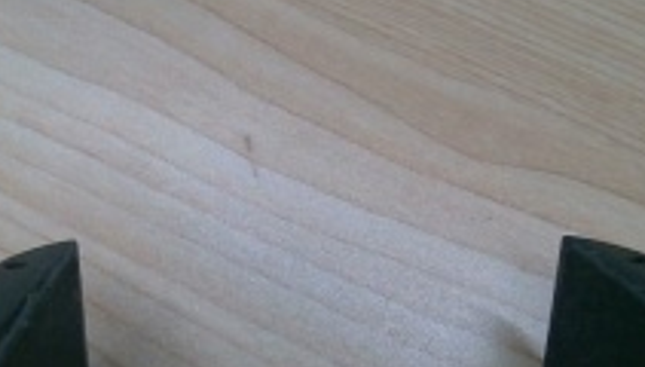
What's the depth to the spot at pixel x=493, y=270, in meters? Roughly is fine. ~0.12 meters.
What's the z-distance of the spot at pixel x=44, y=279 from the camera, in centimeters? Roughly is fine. ~8 centimeters.
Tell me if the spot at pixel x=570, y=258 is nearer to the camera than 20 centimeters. Yes.
